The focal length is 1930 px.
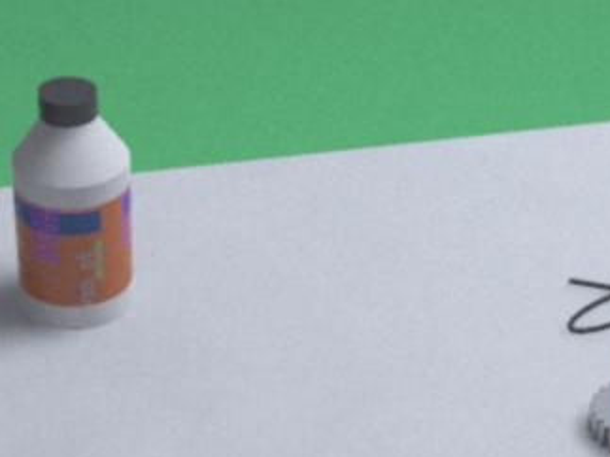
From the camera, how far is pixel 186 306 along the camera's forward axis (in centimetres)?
103.9

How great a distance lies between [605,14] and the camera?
9.092 feet

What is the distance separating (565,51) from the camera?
2.67m

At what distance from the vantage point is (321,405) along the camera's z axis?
970 mm

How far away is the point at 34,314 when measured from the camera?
102.1 cm

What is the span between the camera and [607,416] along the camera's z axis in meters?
0.95

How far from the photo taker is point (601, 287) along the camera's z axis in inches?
41.84
